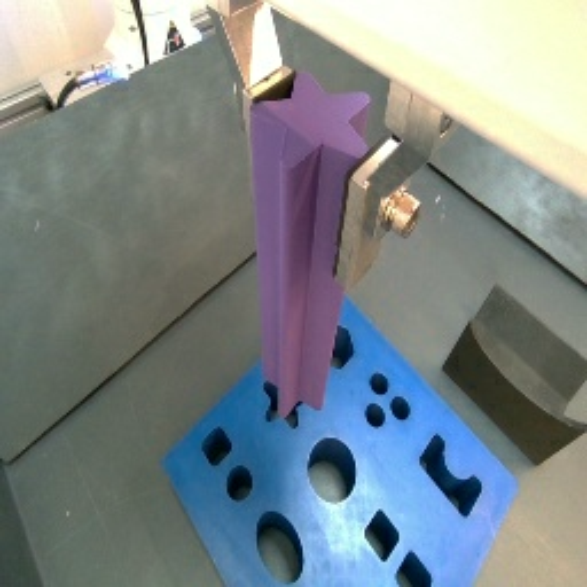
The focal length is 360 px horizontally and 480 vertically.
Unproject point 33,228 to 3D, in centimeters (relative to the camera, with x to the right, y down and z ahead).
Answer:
(-25.6, -5.1, 35.9)

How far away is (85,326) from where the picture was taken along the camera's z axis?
38.7 cm

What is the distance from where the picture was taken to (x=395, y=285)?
48.4 cm

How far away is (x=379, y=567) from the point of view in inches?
11.31

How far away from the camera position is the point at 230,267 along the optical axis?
0.480 m

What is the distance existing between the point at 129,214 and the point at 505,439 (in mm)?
459

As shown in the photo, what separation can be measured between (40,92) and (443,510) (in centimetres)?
79.9

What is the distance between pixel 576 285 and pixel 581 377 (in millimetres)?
141

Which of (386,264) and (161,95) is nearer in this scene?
(161,95)

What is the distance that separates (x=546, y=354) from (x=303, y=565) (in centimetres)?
33.9

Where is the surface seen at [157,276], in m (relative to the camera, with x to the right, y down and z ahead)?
(-0.154, -0.018, 0.426)

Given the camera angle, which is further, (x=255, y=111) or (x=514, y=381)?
(x=514, y=381)

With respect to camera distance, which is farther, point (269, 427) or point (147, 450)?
point (147, 450)

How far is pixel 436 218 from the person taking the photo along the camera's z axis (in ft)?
1.790

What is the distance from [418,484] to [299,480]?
0.106m

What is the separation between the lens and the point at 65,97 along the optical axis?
0.631 meters

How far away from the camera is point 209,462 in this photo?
354 mm

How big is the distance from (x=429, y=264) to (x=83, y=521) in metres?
0.470

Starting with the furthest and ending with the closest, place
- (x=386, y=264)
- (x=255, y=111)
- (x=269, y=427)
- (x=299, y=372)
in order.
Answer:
1. (x=386, y=264)
2. (x=269, y=427)
3. (x=299, y=372)
4. (x=255, y=111)

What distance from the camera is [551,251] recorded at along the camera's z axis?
1.693ft

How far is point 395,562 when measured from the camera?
11.38 inches

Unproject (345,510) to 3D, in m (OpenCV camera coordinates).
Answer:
(0.050, 0.138, 0.307)

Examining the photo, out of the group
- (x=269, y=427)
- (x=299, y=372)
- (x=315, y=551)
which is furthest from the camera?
(x=269, y=427)
